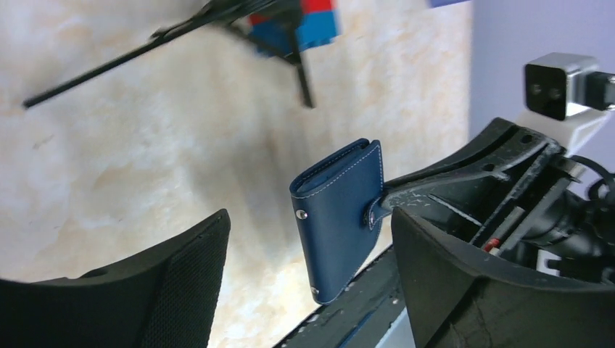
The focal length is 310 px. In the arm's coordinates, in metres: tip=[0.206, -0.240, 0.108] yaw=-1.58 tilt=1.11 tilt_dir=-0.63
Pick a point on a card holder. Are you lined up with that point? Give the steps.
Card holder: at (336, 190)
Where the gripper would land, going straight down: (206, 197)
Error right in the image ≈ 0.040 m
Error up in the image ≈ 0.007 m
Image right, in the arm's axes = (cos(yaw), sin(yaw)) = (cos(-1.58), sin(-1.58)) = (-0.009, -1.000)
Image up, in the arm's axes = (-sin(yaw), cos(yaw)) = (1.000, -0.009)
Move = error right × image right + error up × image up = 0.040 × (-0.009, -1.000) + 0.007 × (1.000, -0.009) = (0.007, -0.040) m
Target = tip + move = (0.206, -0.240) + (0.007, -0.040) = (0.213, -0.280) m
Distance to move = √(0.007² + (-0.040)²) = 0.041 m
Lined up (within 0.02 m)? 0.041 ≥ 0.02, so no
